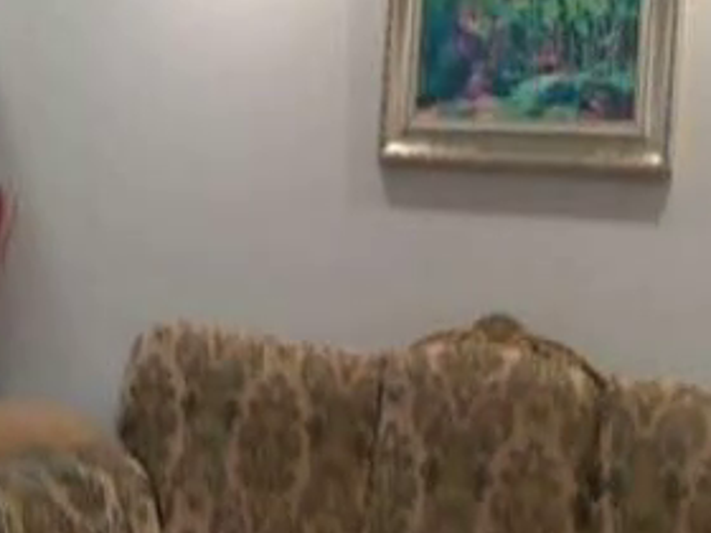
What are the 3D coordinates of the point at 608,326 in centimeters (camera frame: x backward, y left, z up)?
(-227.5, -69.3, -12.3)

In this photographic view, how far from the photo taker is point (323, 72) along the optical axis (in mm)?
2569

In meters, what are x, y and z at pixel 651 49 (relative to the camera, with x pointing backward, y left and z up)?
(-2.291, -0.810, 0.446)

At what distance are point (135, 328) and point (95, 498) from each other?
2.334 feet

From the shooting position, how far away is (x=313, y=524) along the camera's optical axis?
2098 millimetres

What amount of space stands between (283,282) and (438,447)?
716 millimetres

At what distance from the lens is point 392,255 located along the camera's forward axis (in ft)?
8.09

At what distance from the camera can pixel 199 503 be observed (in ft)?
7.15

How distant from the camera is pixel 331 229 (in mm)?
2525

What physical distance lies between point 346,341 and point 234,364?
0.38 m

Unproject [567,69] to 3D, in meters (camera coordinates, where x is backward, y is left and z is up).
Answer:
(-2.364, -0.599, 0.418)

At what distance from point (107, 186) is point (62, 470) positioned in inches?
37.87

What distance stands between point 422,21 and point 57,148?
50.92 inches

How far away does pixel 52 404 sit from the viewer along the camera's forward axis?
2.74 metres

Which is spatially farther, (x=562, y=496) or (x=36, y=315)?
(x=36, y=315)

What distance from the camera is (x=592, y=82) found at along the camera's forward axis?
7.685 ft

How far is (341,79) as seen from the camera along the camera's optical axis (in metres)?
2.55

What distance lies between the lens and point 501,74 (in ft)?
7.94

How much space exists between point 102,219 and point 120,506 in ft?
2.98
